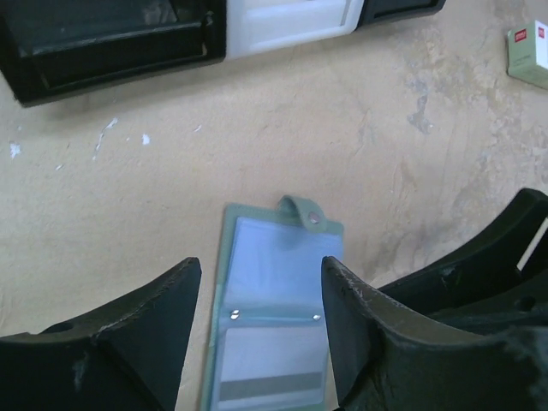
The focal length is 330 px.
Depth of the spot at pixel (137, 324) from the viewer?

around 3.1 in

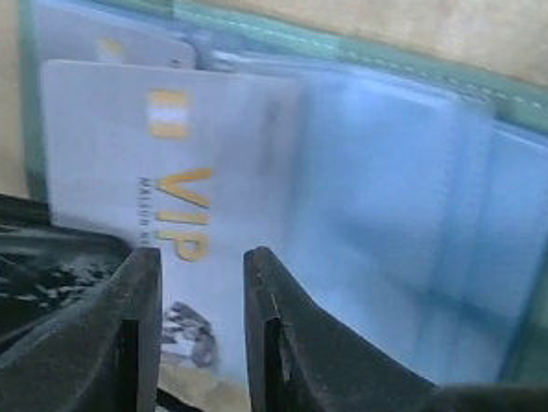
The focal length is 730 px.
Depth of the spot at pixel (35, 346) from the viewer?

around 3.6 in

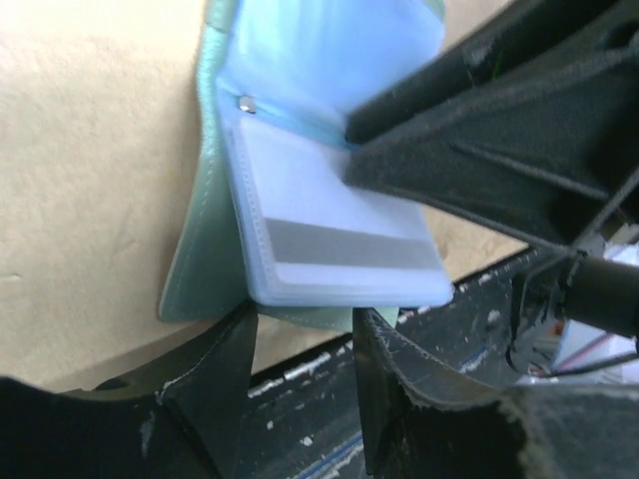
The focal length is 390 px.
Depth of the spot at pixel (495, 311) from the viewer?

around 11.6 in

